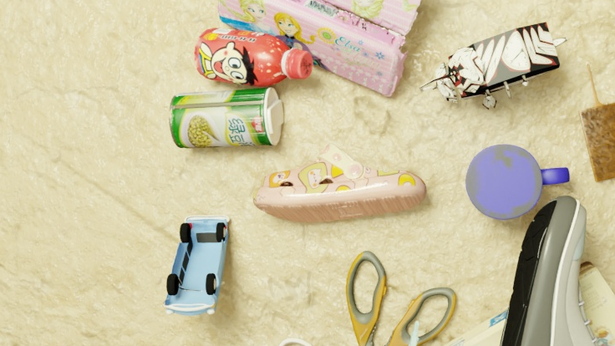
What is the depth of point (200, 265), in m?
0.853
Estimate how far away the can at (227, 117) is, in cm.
89.9
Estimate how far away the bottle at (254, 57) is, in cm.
87.7
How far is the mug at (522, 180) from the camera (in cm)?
83.6
